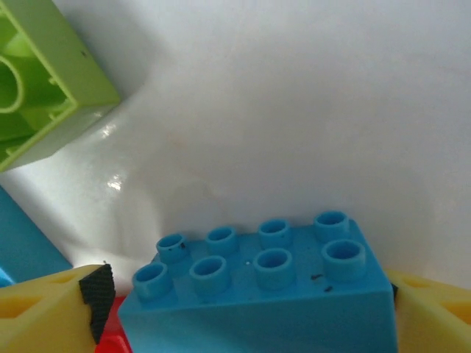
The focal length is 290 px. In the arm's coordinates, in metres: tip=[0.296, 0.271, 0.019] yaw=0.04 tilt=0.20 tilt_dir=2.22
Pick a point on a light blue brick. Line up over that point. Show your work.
Light blue brick: at (257, 295)
Going straight down, the gripper lands at: (238, 279)
Gap right in the picture ≈ 0.007 m
Gap up in the picture ≈ 0.016 m (measured parallel to the ground, though from here the point appears below the landing spot)
Picture right, in the arm's axes = (cos(yaw), sin(yaw)) = (cos(0.04), sin(0.04)) = (0.999, 0.040)
Picture up, in the arm's axes = (-sin(yaw), cos(yaw)) = (-0.040, 0.999)
Move = gap right × picture right + gap up × picture up = 0.007 × (0.999, 0.040) + 0.016 × (-0.040, 0.999) = (0.006, 0.016) m
Goal = tip + move = (0.296, 0.271) + (0.006, 0.016) = (0.302, 0.287) m
Distance to move = √(0.006² + 0.016²) = 0.017 m
Lined up already (within 0.02 m)? 0.017 < 0.02, so yes
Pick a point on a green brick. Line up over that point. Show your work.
Green brick: at (44, 96)
Going straight down, the gripper lands at: (238, 279)
Gap right in the picture ≈ -0.047 m
Gap up in the picture ≈ 0.058 m
Picture right, in the arm's axes = (cos(yaw), sin(yaw)) = (cos(0.04), sin(0.04)) = (0.999, 0.040)
Picture up, in the arm's axes = (-sin(yaw), cos(yaw)) = (-0.040, 0.999)
Move = gap right × picture right + gap up × picture up = -0.047 × (0.999, 0.040) + 0.058 × (-0.040, 0.999) = (-0.049, 0.056) m
Goal = tip + move = (0.296, 0.271) + (-0.049, 0.056) = (0.247, 0.327) m
Distance to move = √((-0.049)² + 0.056²) = 0.074 m
Lined up already (within 0.02 m)? 0.074 ≥ 0.02, so no
